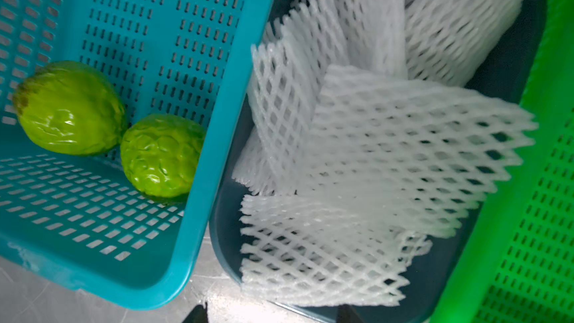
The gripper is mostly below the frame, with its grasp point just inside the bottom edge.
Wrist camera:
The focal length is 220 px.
**Question:** Gripper-to-dark blue tray near (522, 40) alignment offset, please.
**Answer:** 14.0 centimeters to the right, then 10.2 centimeters up

**Question:** remaining end effector advance to the dark blue tray near (522, 40)?
**Answer:** 8.3 centimeters

